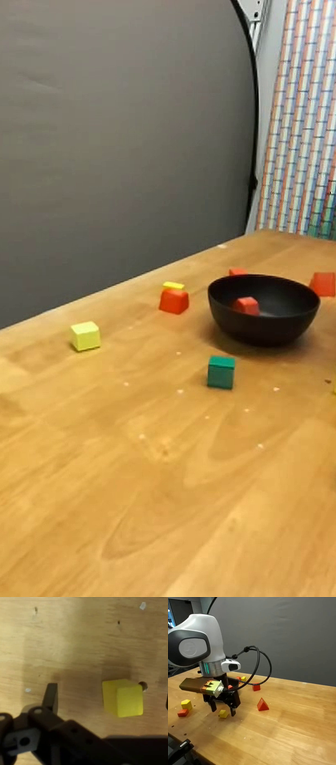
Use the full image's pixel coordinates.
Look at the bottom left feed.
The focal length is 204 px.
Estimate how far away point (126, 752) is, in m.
0.081
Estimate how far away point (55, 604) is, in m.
0.159
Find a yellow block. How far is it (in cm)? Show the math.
Location: (123, 699)
Opposite edges: (103, 699), (142, 696)
Apparent size = √((142 - 103)² + (699 - 696)²) = 39 px
Real size ≈ 3.4 cm
Depth = focal length × real size / apparent size = 204 × 3.4 / 39 = 17.8 cm
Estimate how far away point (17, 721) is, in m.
0.112
